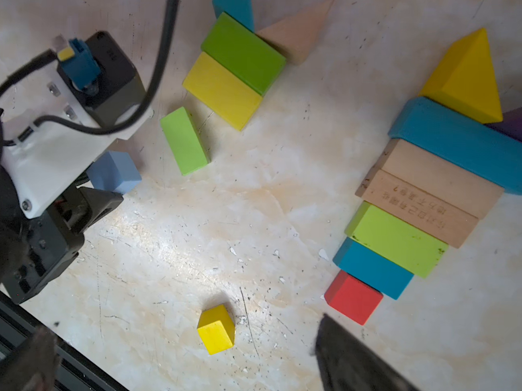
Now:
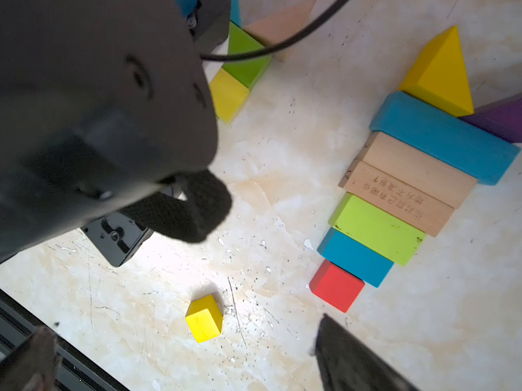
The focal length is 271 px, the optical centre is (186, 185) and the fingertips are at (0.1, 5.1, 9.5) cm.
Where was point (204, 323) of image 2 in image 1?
[216, 334]
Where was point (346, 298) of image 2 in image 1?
[363, 309]
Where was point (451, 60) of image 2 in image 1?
[479, 64]
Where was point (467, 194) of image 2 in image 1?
[493, 204]
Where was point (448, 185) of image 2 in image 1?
[472, 195]
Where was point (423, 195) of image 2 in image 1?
[446, 205]
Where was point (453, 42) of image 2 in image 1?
[481, 45]
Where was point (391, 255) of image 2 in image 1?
[411, 267]
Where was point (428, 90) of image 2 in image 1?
[453, 96]
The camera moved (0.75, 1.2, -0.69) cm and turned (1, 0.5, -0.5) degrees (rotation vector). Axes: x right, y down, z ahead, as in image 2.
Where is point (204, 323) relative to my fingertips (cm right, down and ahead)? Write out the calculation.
Match in image 1: (216, 334)
Lens distortion: small
Corrected for the turn = (216, 334) rotated by (-1, -0.5, 0.5) degrees = (213, 340)
Parallax in y = 340 - 323 = 17 px
Pixels from centre = 340 - 185 = 155 px
Depth = (focal length * move down - pixels from centre * move ahead) / parallax = (271 * 1.2 - 155 * (-0.69)) / 17 = (325.2 - (-106.95)) / 17 = 432.15 / 17 = 25.4 cm
Right of the camera ~ 1.7 cm
Down from the camera ~ 12.1 cm
Offset = (right, down, depth) - fingertips = (1.7, 12.1, 25.4) - (0.1, 5.1, 9.5) = (1.6, 7.0, 15.9) cm
Would closing now pinch that exact spot? no
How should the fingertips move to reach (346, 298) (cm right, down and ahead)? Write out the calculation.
Match in image 1: (363, 309)
Lens distortion: small
Corrected for the turn = (363, 309) rotated by (-1, -0.5, 0.5) degrees = (360, 316)
Parallax in y = 316 - 298 = 18 px
Pixels from centre = 316 - 185 = 131 px
Depth = (focal length * move down - pixels from centre * move ahead) / parallax = (271 * 1.2 - 131 * (-0.69)) / 18 = (325.2 - (-90.39)) / 18 = 415.59 / 18 = 23.1 cm
Right of the camera ~ 13.7 cm
Down from the camera ~ 9.0 cm
Offset = (right, down, depth) - fingertips = (13.7, 9.0, 23.1) - (0.1, 5.1, 9.5) = (13.6, 3.9, 13.6) cm
Would closing now pinch that exact spot? no
